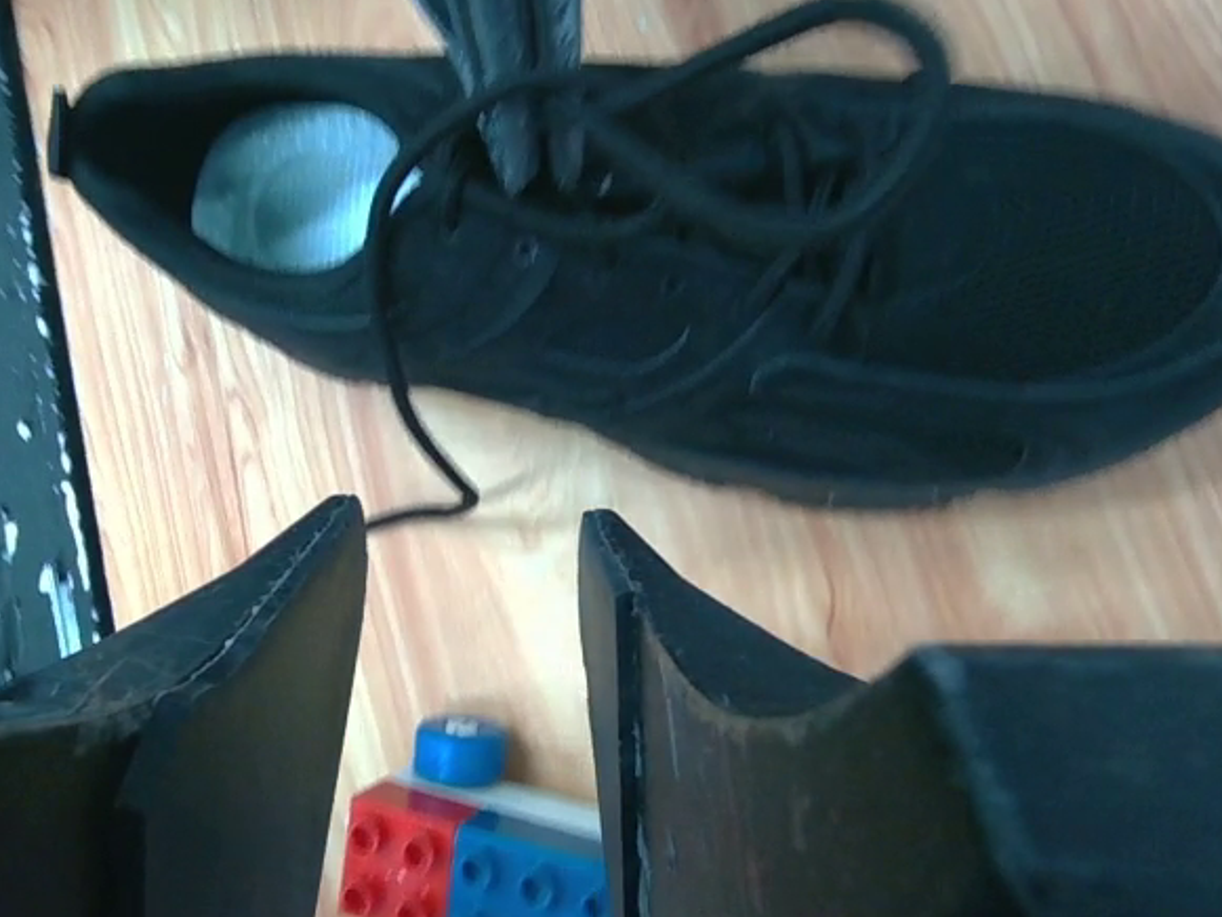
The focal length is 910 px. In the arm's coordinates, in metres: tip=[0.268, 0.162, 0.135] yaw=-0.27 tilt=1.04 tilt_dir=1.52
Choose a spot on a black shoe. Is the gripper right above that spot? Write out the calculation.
Black shoe: at (882, 293)
Going straight down, the gripper lands at: (637, 526)
Offset right in the image ~ 0.068 m
Offset up in the image ~ 0.045 m
Image right, in the arm's axes = (cos(yaw), sin(yaw)) = (cos(-0.27), sin(-0.27)) = (0.964, -0.267)
Image up, in the arm's axes = (-sin(yaw), cos(yaw)) = (0.267, 0.964)
Move = offset right * image right + offset up * image up = 0.068 * (0.964, -0.267) + 0.045 * (0.267, 0.964) = (0.078, 0.025) m
Target = tip + move = (0.268, 0.162) + (0.078, 0.025) = (0.346, 0.187) m
Distance to move = sqrt(0.078**2 + 0.025**2) = 0.082 m
Lined up (within 0.02 m)? 0.082 >= 0.02, so no
